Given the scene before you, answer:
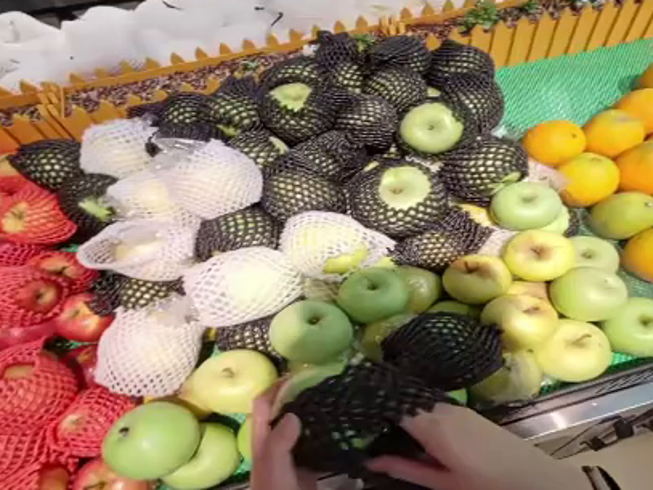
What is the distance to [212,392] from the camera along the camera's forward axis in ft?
1.581

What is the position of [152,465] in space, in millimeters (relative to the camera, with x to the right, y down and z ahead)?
(-141, 242, 441)

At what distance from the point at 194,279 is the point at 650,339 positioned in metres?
0.463

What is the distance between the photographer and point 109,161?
2.026 ft

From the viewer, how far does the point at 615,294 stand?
1.571 feet

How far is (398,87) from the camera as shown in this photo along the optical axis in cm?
64.1

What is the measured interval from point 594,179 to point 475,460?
1.519 ft

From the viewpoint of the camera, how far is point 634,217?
1.865 feet

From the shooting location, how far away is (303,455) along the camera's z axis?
0.329m

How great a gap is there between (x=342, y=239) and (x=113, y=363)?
26.0 cm

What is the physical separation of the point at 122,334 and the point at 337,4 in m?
0.822

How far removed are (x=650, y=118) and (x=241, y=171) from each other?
1.830ft

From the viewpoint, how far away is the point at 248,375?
0.483 metres

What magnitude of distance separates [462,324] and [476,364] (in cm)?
4.7

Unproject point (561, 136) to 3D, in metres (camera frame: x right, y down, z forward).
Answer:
(0.313, -0.190, 0.637)

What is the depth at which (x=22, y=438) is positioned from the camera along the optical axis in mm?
504

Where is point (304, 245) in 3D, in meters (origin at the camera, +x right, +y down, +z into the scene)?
(-0.019, 0.001, 0.503)

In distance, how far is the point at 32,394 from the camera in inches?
19.17
